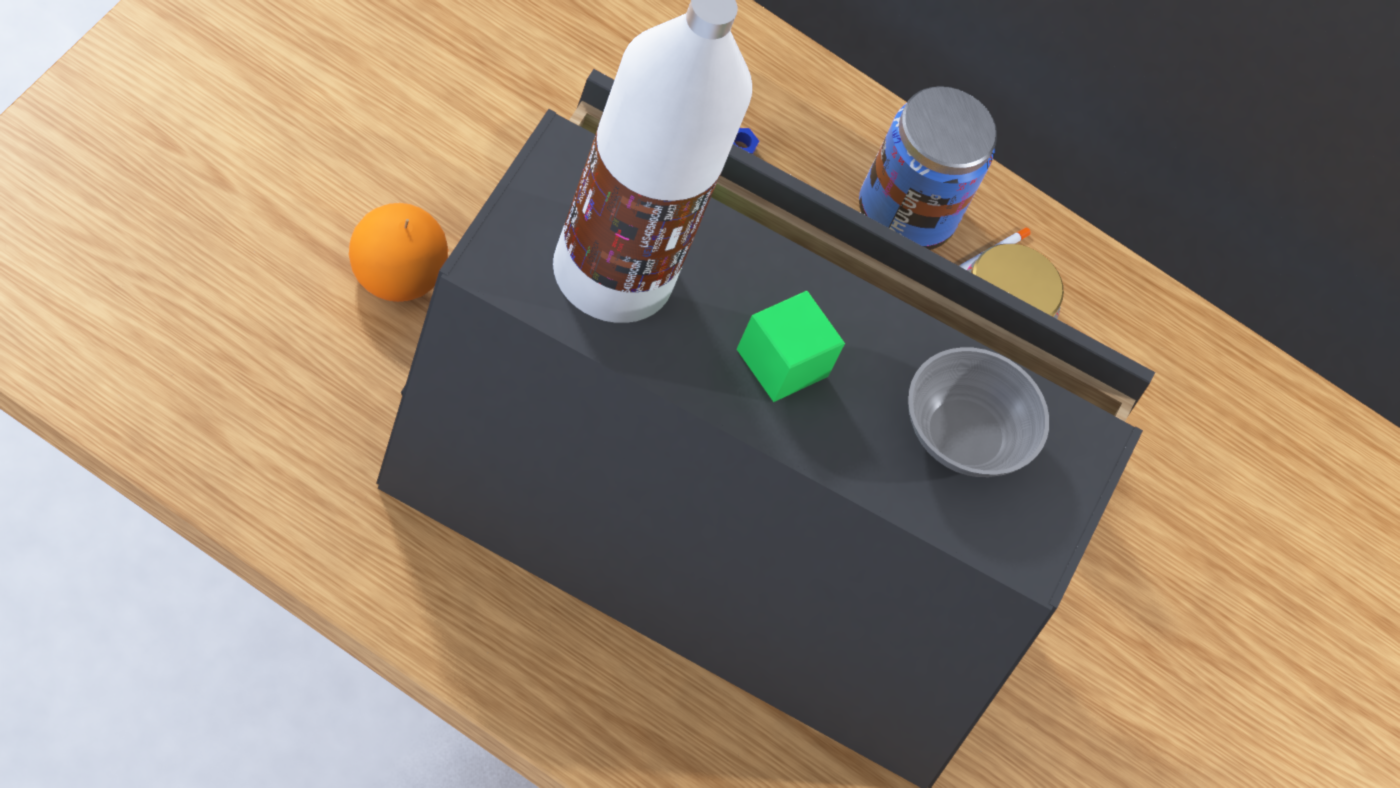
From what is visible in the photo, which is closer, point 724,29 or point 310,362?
point 724,29

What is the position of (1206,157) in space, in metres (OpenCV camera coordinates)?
(0.447, -0.209, 2.870)

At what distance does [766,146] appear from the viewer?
279.8 centimetres

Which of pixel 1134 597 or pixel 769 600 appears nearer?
pixel 769 600

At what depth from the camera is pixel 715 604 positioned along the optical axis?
2446 mm

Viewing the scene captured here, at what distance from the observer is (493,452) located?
242.5 centimetres

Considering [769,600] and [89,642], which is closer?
[769,600]

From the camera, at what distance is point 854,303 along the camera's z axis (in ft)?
7.721

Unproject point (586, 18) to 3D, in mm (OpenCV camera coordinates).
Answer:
(-98, -326, 2825)

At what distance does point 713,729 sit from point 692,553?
0.548 ft

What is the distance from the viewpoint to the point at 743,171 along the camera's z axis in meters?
2.413

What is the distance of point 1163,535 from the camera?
105.74 inches

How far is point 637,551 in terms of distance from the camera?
243.9 centimetres

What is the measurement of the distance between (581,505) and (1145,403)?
0.572m

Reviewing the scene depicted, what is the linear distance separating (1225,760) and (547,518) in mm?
583

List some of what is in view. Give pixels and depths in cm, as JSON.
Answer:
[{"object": "bottle", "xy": [654, 164], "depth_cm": 213.7}, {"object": "bowl", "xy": [978, 412], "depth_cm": 232.4}]

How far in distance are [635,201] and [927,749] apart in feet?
1.768

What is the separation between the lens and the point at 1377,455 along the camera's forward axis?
9.116 feet
